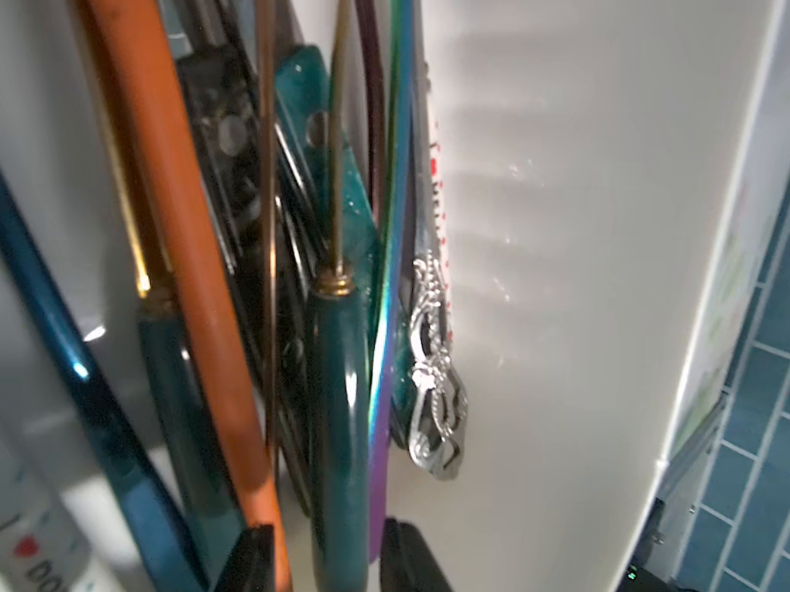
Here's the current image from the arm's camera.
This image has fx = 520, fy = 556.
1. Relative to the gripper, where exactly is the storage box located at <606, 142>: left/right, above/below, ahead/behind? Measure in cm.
right by 5.9cm, up by 5.4cm, forward by 4.5cm
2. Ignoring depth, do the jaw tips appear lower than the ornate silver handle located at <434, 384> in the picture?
yes
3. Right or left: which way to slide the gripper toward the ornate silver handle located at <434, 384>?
right
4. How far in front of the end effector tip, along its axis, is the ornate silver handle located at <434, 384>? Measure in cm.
about 4.3cm
